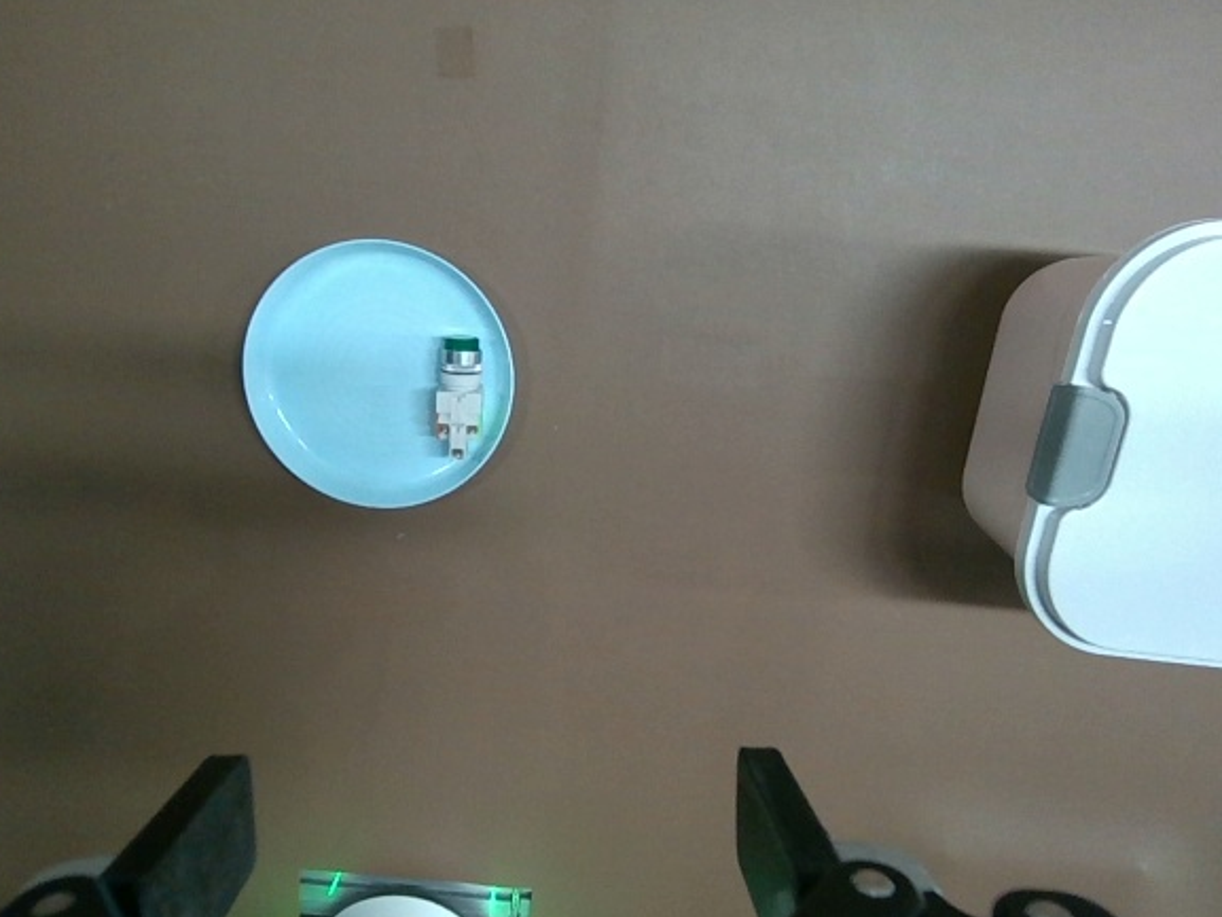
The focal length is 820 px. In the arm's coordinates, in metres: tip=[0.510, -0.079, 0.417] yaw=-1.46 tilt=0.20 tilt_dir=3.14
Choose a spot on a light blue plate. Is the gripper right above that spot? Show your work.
Light blue plate: at (348, 329)
Going straight down, the gripper lands at: (549, 375)
Error right in the image ≈ -0.138 m
Error up in the image ≈ 0.035 m
Image right, in the arm's axes = (cos(yaw), sin(yaw)) = (cos(-1.46), sin(-1.46)) = (0.111, -0.994)
Image up, in the arm's axes = (-sin(yaw), cos(yaw)) = (0.994, 0.111)
Move = error right × image right + error up × image up = -0.138 × (0.111, -0.994) + 0.035 × (0.994, 0.111) = (0.019, 0.141) m
New position = tip + move = (0.510, -0.079) + (0.019, 0.141) = (0.529, 0.062) m
Distance to move = √(0.019² + 0.141²) = 0.142 m
Lined up (within 0.02 m)? 0.142 ≥ 0.02, so no
